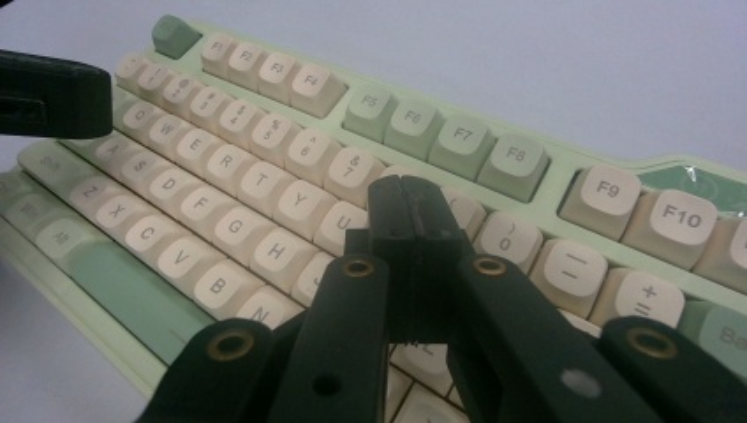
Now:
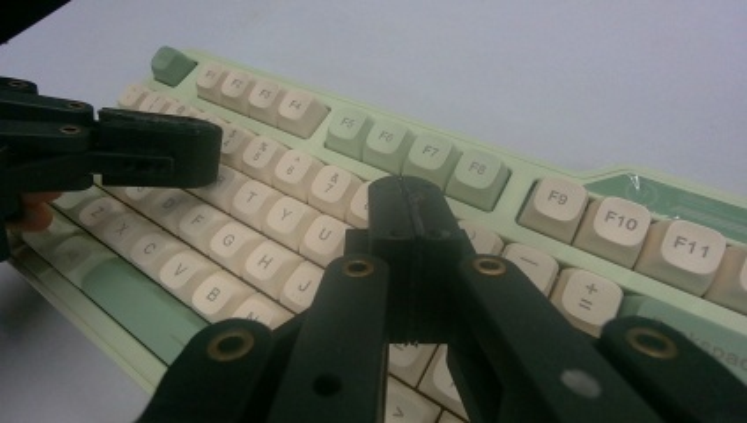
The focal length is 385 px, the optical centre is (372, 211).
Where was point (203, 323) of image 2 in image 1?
[206, 317]
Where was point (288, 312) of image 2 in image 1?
[300, 307]
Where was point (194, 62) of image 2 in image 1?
[199, 34]
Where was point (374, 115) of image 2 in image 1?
[399, 94]
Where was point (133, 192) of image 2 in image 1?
[129, 171]
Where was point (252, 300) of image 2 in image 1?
[261, 293]
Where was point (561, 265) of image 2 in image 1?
[610, 264]
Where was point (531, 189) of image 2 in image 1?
[573, 179]
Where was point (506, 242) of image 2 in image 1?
[547, 237]
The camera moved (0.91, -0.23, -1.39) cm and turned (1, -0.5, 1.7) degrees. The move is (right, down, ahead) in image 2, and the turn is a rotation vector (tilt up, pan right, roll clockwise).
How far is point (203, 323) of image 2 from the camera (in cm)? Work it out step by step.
In image 1: (206, 317)
Lens distortion: small
Corrected for the turn = (206, 317) rotated by (-1, 0.5, -1.7) degrees = (212, 329)
Parallax in x = 212 - 203 = 9 px, too small to triangulate
Depth ≈ 13.5 cm
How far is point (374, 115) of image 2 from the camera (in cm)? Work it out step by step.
In image 1: (399, 94)
Lens distortion: small
Corrected for the turn = (399, 94) rotated by (-1, 0.5, -1.7) degrees = (399, 100)
Parallax in x = 399 - 374 = 25 px
Pixels from centre = 399 - 372 = 27 px
Depth = (focal length × move right - pixels from centre × move ahead) / parallax = (385 × 0.91 - 27 × (-1.39)) / 25 = (350.35 - (-37.53)) / 25 = 387.88 / 25 = 15.5 cm
